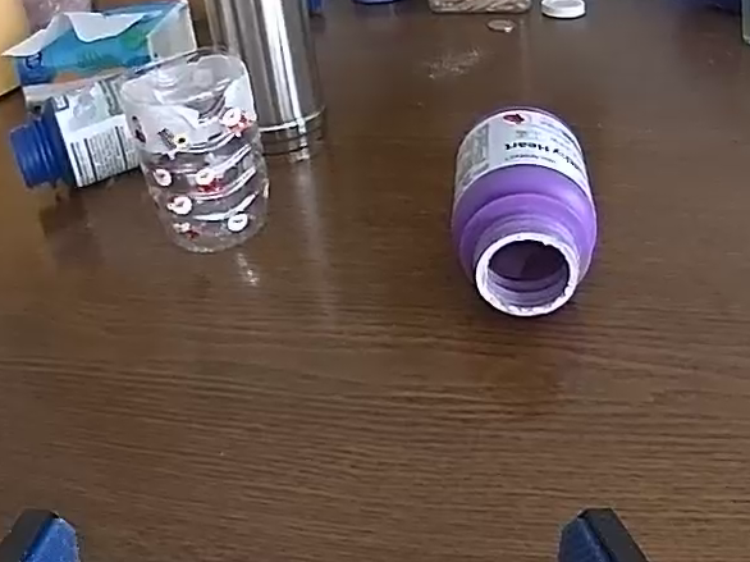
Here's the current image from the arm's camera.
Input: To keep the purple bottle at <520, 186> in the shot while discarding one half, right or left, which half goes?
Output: left
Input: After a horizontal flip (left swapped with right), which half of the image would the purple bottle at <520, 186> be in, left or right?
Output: left
